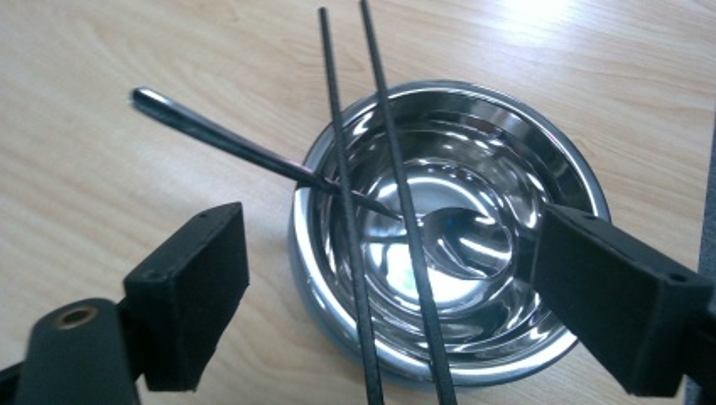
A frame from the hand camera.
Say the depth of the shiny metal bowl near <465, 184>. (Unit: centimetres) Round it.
20 cm
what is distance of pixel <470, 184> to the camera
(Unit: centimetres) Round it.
20 cm
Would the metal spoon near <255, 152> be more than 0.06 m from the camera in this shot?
Yes
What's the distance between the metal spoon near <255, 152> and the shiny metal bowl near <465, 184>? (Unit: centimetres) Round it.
12 cm
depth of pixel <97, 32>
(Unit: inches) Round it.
10 in
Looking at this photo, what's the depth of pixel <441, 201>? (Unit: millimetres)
204 mm
